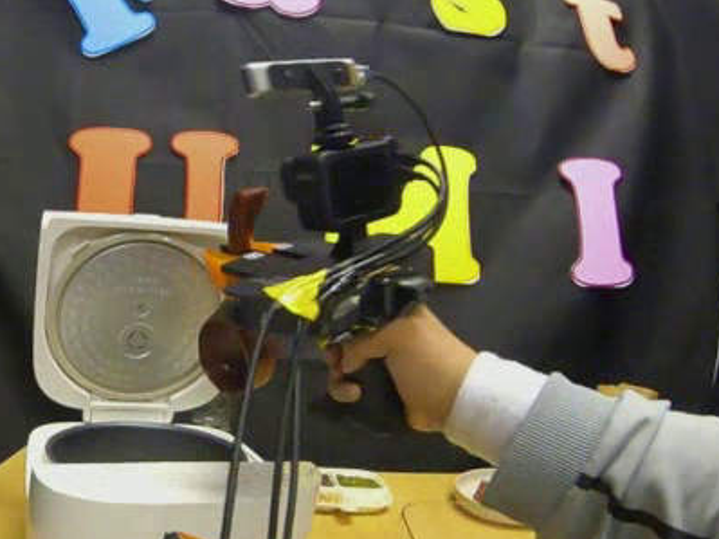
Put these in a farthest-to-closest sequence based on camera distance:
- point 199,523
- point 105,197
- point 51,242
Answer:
1. point 105,197
2. point 51,242
3. point 199,523

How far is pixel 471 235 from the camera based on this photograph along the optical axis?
3.568 feet

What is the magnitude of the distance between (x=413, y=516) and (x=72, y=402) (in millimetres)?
485

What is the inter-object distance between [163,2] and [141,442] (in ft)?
3.022

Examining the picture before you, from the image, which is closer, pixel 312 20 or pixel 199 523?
pixel 199 523

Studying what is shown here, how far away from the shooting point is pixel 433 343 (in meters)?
0.380

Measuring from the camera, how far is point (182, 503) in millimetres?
328

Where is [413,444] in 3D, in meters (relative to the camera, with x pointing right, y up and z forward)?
(0.126, -0.352, 1.046)

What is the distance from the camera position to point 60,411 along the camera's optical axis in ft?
2.843

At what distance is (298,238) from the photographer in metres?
1.020

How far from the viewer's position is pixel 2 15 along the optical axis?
87.8 cm

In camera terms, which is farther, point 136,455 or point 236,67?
point 236,67

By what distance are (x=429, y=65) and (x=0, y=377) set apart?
105.7cm

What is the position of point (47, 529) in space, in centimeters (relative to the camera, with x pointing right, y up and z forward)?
(-18.5, -19.8, 30.2)

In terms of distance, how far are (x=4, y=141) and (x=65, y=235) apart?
0.555 meters

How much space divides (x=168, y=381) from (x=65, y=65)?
747mm

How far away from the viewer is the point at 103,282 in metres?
0.533

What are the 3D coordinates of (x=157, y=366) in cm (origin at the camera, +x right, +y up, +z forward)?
(-21.7, -12.2, 59.3)

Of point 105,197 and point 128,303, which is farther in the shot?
point 105,197

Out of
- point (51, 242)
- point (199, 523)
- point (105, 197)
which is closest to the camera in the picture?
point (199, 523)

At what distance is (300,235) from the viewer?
1.018 metres

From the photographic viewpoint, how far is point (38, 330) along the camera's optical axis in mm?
500

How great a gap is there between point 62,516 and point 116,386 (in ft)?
0.936
